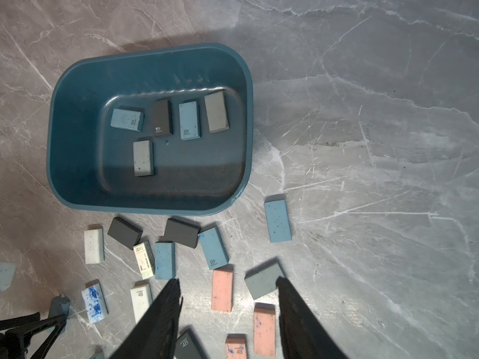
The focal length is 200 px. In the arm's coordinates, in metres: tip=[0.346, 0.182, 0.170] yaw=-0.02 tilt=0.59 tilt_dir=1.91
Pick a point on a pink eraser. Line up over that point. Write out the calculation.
Pink eraser: at (222, 287)
Going straight down, the gripper lands at: (259, 230)
Offset right in the image ≈ -0.043 m
Offset up in the image ≈ -0.063 m
Image right, in the arm's axes = (cos(yaw), sin(yaw)) = (cos(-0.02), sin(-0.02)) = (1.000, -0.020)
Image up, in the arm's axes = (-sin(yaw), cos(yaw)) = (0.020, 1.000)
Move = offset right × image right + offset up × image up = -0.043 × (1.000, -0.020) + (-0.063) × (0.020, 1.000) = (-0.044, -0.062) m
Goal = tip + move = (0.346, 0.182) + (-0.044, -0.062) = (0.302, 0.120) m
Length of the move = √((-0.044)² + (-0.062)²) = 0.076 m
Lined up before the move (within 0.02 m)? 0.076 ≥ 0.02, so no
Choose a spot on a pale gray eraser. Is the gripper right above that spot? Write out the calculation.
Pale gray eraser: at (142, 146)
Going straight down, the gripper lands at: (259, 230)
Offset right in the image ≈ -0.154 m
Offset up in the image ≈ 0.101 m
Image right, in the arm's axes = (cos(yaw), sin(yaw)) = (cos(-0.02), sin(-0.02)) = (1.000, -0.020)
Image up, in the arm's axes = (-sin(yaw), cos(yaw)) = (0.020, 1.000)
Move = offset right × image right + offset up × image up = -0.154 × (1.000, -0.020) + 0.101 × (0.020, 1.000) = (-0.152, 0.104) m
Goal = tip + move = (0.346, 0.182) + (-0.152, 0.104) = (0.194, 0.286) m
Length of the move = √((-0.152)² + 0.104²) = 0.184 m
Lined up (within 0.02 m)? 0.184 ≥ 0.02, so no
